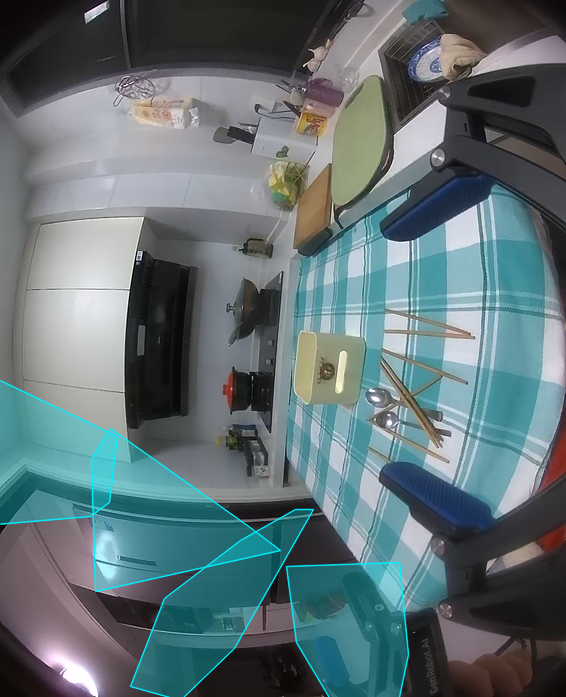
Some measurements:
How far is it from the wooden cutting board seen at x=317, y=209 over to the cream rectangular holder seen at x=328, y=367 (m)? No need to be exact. 0.49 meters
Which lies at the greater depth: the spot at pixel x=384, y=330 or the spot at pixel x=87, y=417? the spot at pixel x=87, y=417
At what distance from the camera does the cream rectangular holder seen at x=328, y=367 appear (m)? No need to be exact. 0.58 meters
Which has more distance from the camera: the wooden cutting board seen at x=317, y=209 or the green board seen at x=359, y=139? the wooden cutting board
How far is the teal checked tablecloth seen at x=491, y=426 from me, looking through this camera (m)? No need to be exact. 0.27 meters
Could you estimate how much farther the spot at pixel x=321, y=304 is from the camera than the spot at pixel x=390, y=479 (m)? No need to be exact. 0.77 meters
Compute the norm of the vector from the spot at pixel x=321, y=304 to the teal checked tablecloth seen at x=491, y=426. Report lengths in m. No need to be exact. 0.67 meters
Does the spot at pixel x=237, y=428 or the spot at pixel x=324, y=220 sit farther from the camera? the spot at pixel x=237, y=428
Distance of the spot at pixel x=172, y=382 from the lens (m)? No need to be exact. 1.37 meters
